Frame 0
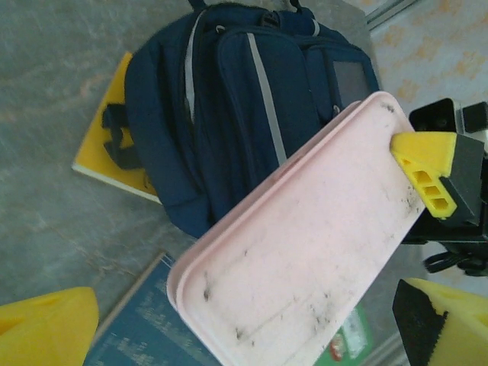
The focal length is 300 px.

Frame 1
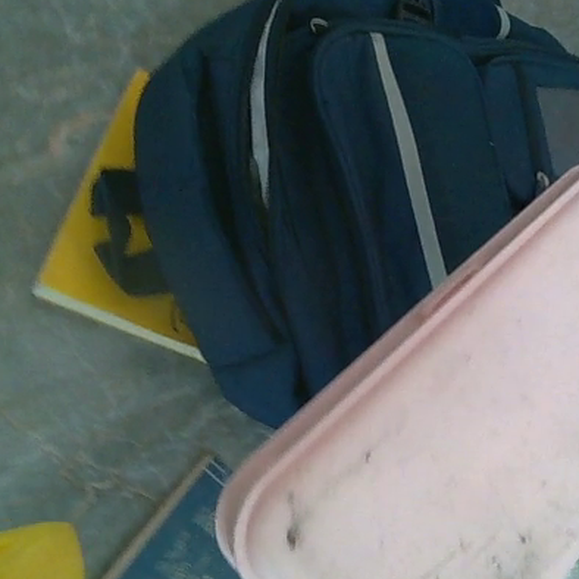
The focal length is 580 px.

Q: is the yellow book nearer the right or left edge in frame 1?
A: Left.
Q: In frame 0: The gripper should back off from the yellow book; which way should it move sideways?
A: Right.
